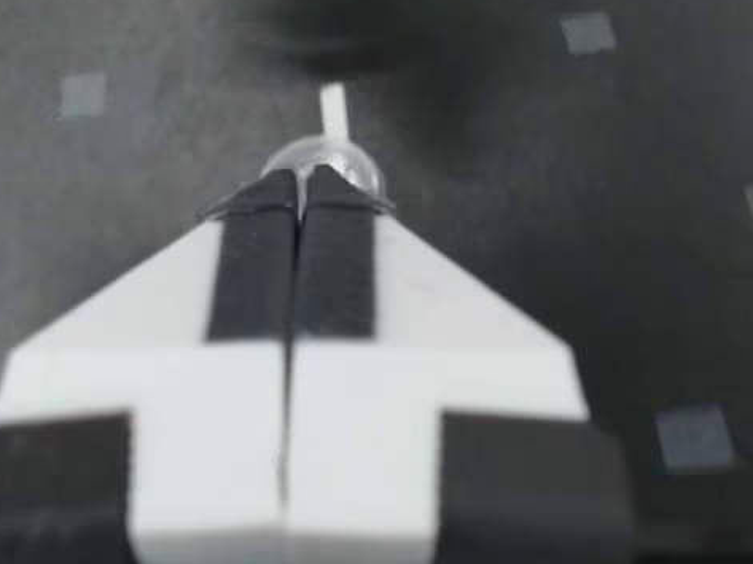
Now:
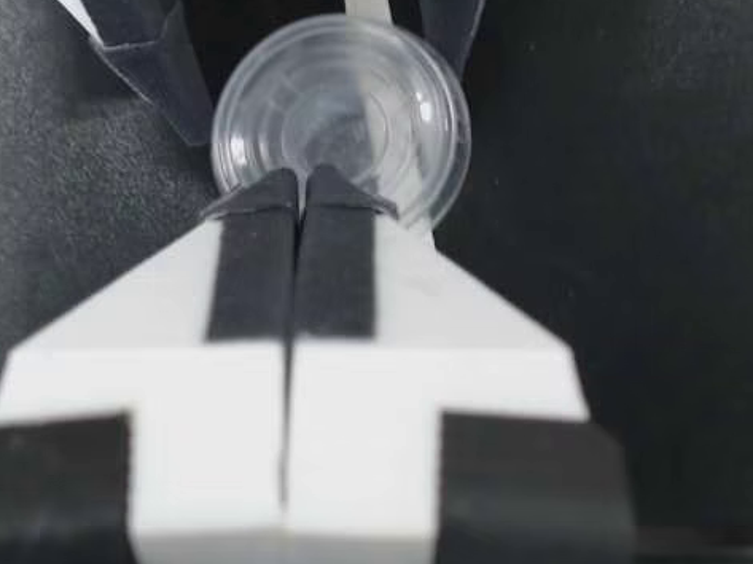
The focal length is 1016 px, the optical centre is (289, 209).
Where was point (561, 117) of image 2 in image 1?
[433, 215]
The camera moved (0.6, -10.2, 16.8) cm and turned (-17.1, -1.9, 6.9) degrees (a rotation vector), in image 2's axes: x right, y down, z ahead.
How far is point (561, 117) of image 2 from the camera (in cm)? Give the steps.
Match in image 1: (433, 215)
Lens distortion: small
Corrected for the turn = (433, 215) rotated by (17.1, 1.9, -6.9) degrees = (456, -118)
Parallax in y = -118 - 117 = -235 px
Pixels from centre = -118 - 209 = -327 px
Depth = (focal length * move down - pixels from centre * move ahead) / parallax = (1016 * (-10.2) - (-327) * 16.8) / (-235) = (-10363.2 - (-5493.6)) / (-235) = -4869.6 / (-235) = 20.7 cm
